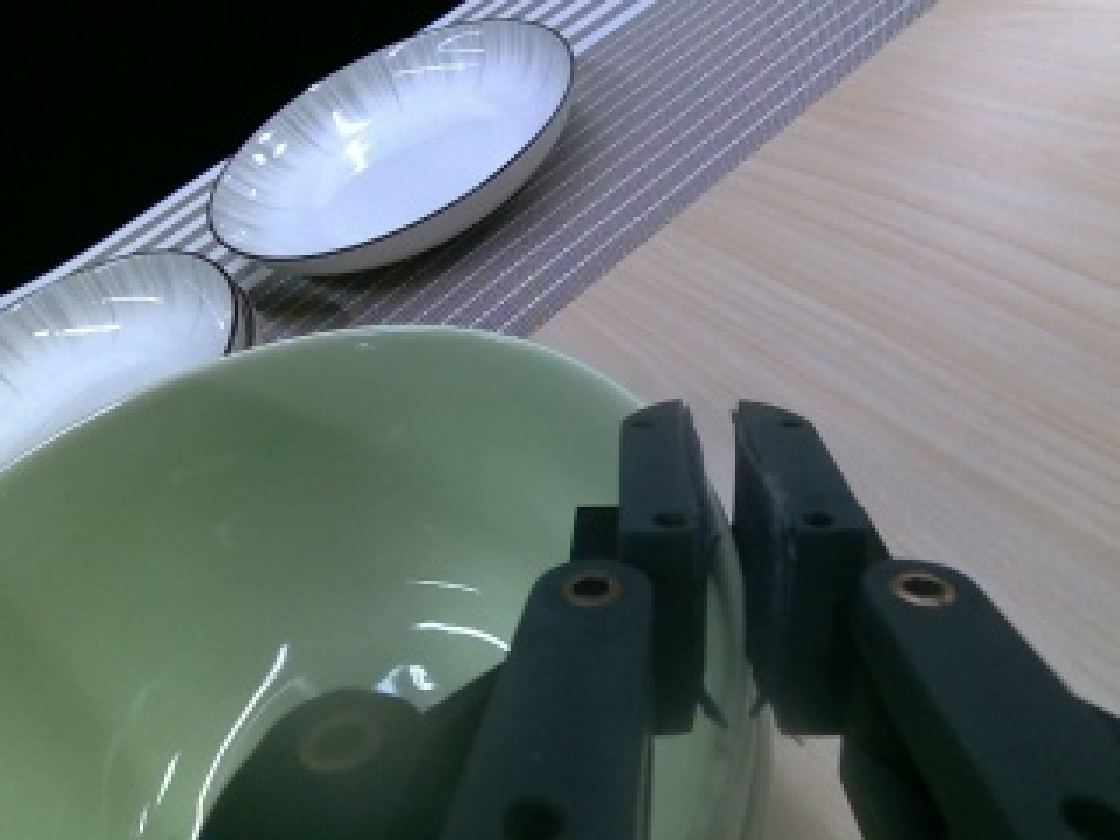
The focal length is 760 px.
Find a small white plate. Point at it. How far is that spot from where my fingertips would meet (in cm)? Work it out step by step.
Where the fingertips would meet: at (702, 462), depth: about 11.2 cm
Small white plate: at (400, 148), depth: about 40.2 cm
Forward = object depth - fingertip depth = 40.2 - 11.2 = 29.0 cm
Right of the fingertips: about -13.7 cm
Down from the fingertips: about -14.9 cm
Distance = sqrt(forward^2 + right^2 + down^2) = sqrt(29.0^2 + (-13.7)^2 + (-14.9)^2) = 35.4 cm
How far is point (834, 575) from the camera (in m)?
0.077
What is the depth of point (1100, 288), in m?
0.223
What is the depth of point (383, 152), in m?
0.404
